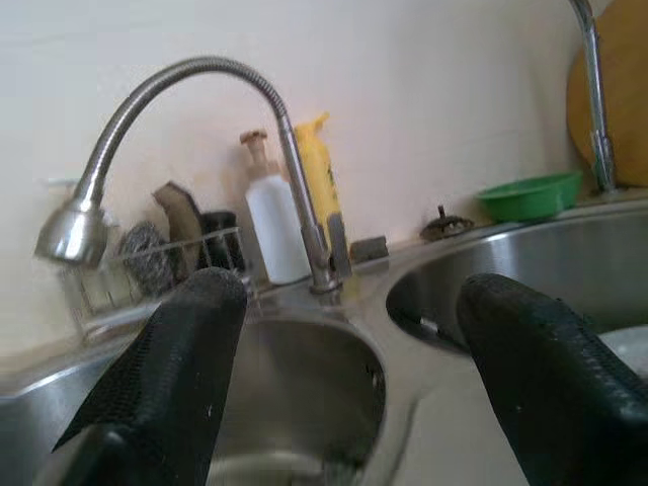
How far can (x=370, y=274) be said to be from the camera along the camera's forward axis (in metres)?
0.502

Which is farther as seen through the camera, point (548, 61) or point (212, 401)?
point (548, 61)

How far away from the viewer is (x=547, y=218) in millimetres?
549

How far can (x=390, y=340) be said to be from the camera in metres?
0.306

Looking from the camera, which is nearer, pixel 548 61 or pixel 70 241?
pixel 70 241

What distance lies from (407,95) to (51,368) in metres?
0.560

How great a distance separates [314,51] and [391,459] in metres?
0.525

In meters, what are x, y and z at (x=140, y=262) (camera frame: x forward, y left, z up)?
(0.476, 0.215, -0.024)

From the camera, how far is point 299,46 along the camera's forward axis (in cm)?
55.6

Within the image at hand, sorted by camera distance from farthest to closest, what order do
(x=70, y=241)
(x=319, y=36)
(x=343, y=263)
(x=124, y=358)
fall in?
(x=319, y=36), (x=343, y=263), (x=70, y=241), (x=124, y=358)

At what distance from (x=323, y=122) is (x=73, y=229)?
14.77 inches

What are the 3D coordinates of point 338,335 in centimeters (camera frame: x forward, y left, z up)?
(36.9, -1.0, -8.3)

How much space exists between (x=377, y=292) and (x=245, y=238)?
7.79 inches

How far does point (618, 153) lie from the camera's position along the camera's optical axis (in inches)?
23.90

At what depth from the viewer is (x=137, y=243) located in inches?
18.61

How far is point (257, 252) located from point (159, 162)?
0.168 m

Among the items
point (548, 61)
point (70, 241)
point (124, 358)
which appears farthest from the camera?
point (548, 61)

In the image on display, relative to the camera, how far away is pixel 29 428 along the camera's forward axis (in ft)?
1.243

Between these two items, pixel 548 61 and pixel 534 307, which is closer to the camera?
pixel 534 307

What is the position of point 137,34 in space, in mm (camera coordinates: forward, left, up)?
(505, 233, 255)

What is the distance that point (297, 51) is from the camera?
0.555m

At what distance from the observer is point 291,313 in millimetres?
425
